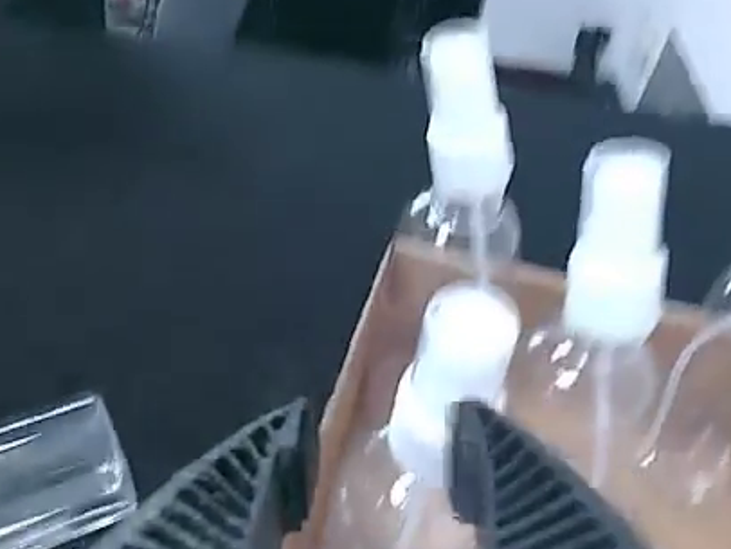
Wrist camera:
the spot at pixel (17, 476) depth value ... 27 cm
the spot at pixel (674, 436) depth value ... 31 cm
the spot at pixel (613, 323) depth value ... 21 cm
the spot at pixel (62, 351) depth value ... 31 cm
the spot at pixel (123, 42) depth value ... 46 cm
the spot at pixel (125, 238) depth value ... 35 cm
